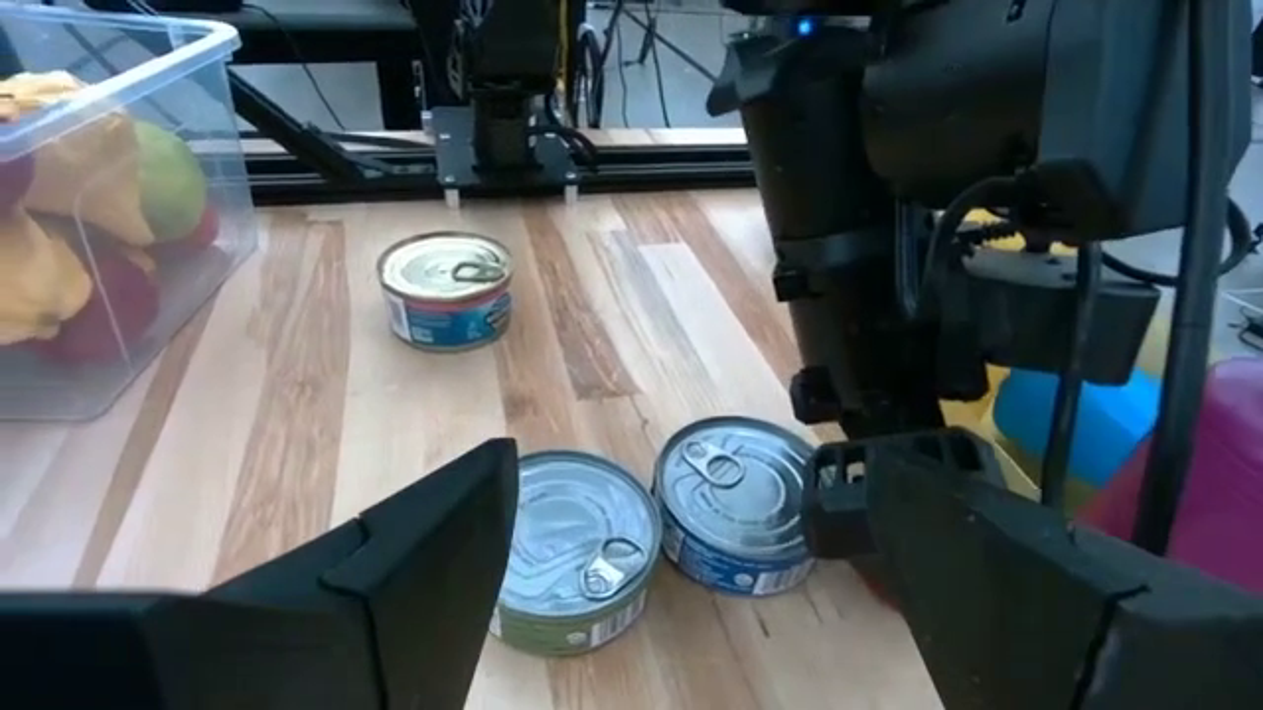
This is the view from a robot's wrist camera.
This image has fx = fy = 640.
How broad is the tin can seen at column 445, row 273, in centimetres? Number only.
Answer:
7.9
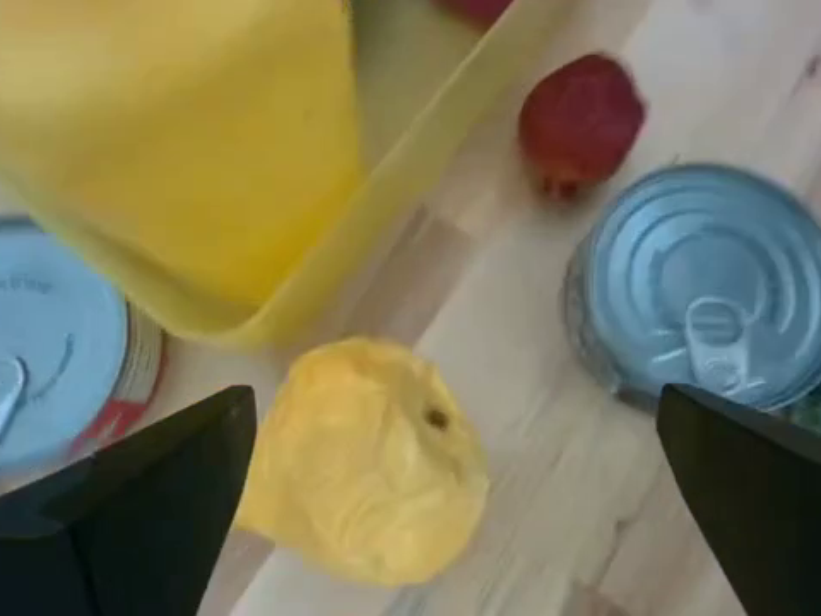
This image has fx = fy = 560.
How broad is the fruit seen at column 580, row 118, in centimetres? Number only.
Answer:
4.3
